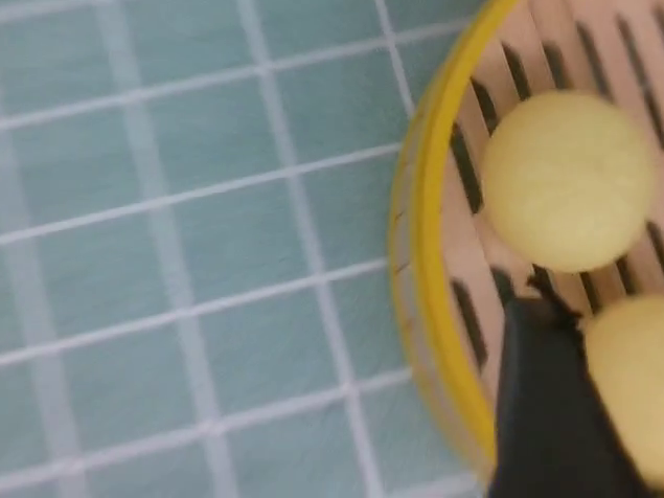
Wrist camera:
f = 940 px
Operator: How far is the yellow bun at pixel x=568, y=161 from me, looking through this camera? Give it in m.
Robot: 0.271 metres.
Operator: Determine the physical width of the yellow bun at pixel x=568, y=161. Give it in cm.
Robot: 5.3 centimetres.
